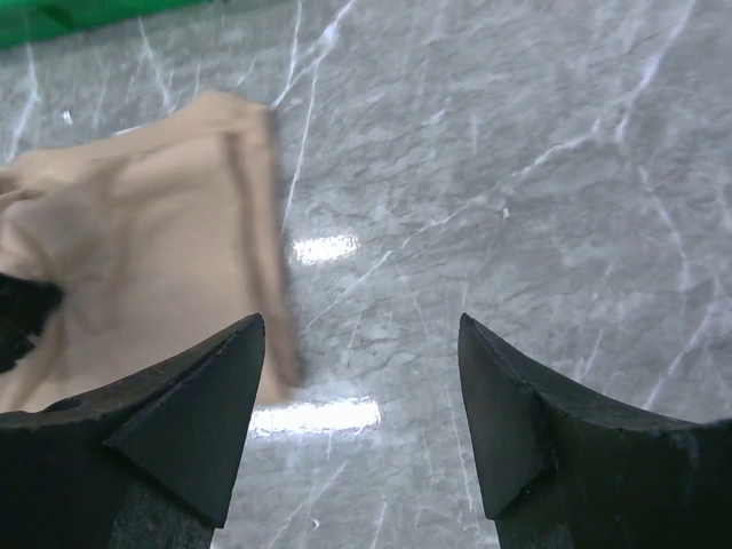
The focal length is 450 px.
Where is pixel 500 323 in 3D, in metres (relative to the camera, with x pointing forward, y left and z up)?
(0.307, -0.086, -0.035)

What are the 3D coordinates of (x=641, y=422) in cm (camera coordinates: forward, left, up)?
(6.4, -3.8, -2.2)

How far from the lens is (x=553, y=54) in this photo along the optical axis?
0.304 m

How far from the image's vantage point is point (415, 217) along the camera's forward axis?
319 mm

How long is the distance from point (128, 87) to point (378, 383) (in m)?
0.311

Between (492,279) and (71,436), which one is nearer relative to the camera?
(71,436)

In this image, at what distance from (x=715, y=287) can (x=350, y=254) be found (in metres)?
0.240

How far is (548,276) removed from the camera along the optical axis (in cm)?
30.2

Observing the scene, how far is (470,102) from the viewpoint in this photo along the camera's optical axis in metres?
0.314

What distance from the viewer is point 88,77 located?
37.2 centimetres

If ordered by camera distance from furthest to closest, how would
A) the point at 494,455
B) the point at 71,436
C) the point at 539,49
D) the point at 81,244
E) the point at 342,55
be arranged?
the point at 81,244 > the point at 342,55 > the point at 539,49 > the point at 494,455 > the point at 71,436

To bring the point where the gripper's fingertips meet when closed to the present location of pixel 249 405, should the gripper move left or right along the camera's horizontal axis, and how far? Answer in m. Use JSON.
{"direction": "left", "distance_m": 0.031}

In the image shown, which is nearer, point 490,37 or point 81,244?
point 490,37

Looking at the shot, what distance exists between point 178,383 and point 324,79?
0.971 feet

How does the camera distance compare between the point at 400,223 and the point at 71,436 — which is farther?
the point at 400,223

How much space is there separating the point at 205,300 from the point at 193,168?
104mm

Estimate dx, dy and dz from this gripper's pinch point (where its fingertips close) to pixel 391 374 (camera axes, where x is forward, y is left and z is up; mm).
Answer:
(171, -17, -54)

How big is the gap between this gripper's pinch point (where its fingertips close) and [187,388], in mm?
68

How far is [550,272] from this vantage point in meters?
0.302

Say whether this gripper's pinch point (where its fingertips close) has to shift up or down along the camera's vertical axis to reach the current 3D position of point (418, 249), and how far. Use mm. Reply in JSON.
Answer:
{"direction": "up", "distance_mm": 34}

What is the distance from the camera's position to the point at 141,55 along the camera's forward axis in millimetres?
363

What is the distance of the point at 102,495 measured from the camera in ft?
0.210

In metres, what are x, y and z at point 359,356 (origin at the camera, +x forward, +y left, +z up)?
(0.325, 0.011, -0.061)

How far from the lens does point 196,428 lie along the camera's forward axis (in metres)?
0.094

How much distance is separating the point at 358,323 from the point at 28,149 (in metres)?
0.324

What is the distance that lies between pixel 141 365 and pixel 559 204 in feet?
1.111

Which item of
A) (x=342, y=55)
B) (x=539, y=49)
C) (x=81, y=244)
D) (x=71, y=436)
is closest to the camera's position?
(x=71, y=436)
